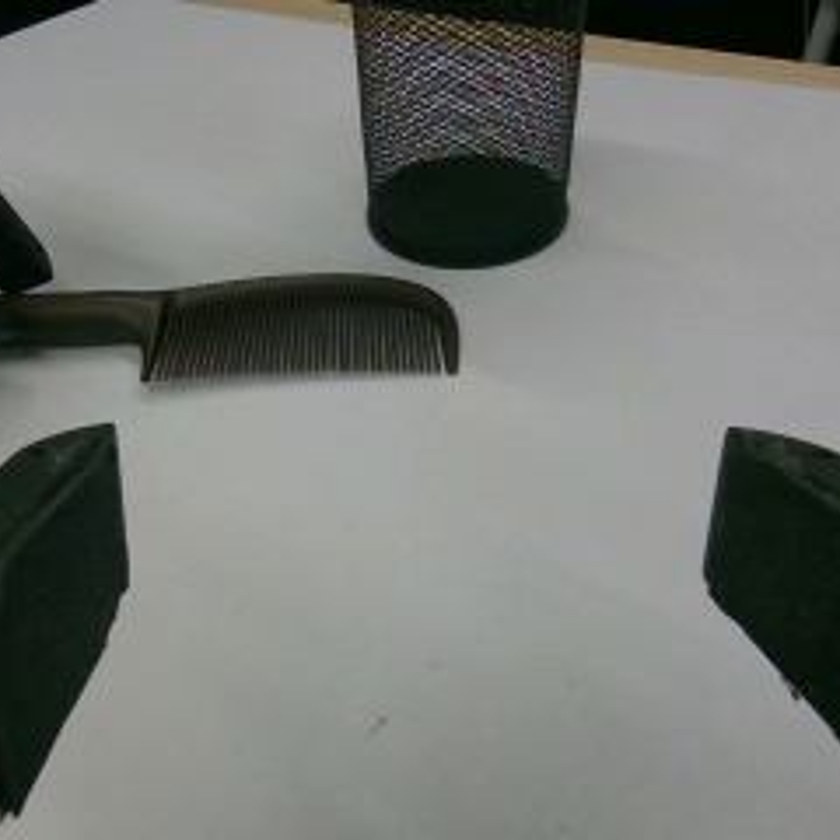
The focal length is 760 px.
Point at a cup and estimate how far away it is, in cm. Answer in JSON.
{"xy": [467, 61], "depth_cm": 23.9}
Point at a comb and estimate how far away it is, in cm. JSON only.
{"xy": [295, 323], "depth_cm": 27.3}
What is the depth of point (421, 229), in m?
0.29
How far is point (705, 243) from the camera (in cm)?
29.2
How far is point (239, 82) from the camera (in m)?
0.45
